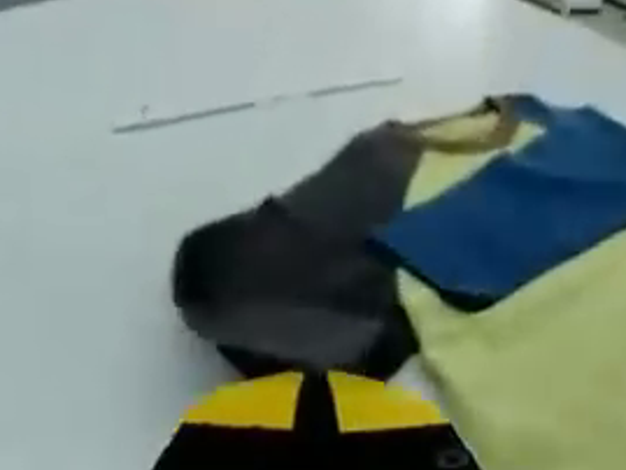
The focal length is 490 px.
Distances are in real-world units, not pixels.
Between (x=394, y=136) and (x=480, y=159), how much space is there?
0.235ft

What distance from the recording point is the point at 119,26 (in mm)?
621

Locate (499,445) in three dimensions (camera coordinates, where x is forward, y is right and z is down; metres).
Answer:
(0.196, 0.082, 0.096)

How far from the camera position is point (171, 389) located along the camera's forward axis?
220 mm

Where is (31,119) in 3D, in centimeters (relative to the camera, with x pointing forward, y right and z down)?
(41.4, -27.3, -10.3)

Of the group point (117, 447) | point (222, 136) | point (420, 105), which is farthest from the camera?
point (420, 105)

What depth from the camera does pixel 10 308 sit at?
0.25 m

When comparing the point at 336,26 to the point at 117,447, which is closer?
the point at 117,447

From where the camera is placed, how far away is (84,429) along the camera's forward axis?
0.20 meters

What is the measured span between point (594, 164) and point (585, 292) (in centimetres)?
15.4

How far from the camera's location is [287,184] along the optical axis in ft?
1.13

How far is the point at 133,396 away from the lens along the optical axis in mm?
215

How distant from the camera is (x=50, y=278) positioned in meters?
0.27

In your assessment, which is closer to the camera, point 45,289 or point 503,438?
point 503,438

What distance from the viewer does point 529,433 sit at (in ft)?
0.65

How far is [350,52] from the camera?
0.54m

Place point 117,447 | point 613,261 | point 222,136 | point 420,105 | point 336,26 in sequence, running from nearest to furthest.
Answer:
point 117,447 → point 613,261 → point 222,136 → point 420,105 → point 336,26

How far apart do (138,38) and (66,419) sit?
20.60 inches

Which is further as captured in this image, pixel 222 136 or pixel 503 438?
pixel 222 136

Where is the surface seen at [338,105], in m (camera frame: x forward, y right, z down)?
(0.438, 0.023, -0.117)

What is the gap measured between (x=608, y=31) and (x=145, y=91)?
4029 mm

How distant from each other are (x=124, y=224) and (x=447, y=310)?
0.675 feet

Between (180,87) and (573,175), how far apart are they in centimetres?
37.1
